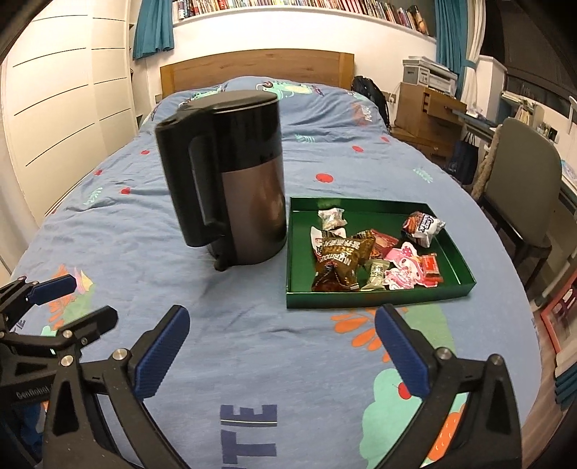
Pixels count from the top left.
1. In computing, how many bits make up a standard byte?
A standard byte is made up of eight bits.
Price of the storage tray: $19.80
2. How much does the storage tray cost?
The storage tray costs $19.80.
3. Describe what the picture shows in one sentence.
Black gripper jaws are in front of a bed with a blue patterned cover, on which sit a large dark pitcher and a green tray of small packets, with shelves, curtains and a chair around the room.
4. Next, the distance between the green tray at pixel (375, 298) and pixel (278, 68). Use centimetres.
174.3 cm
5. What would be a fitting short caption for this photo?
A robot gripper reaches toward a bed holding a dark pitcher and a tray of snacks.
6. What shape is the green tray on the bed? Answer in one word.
Rectangular
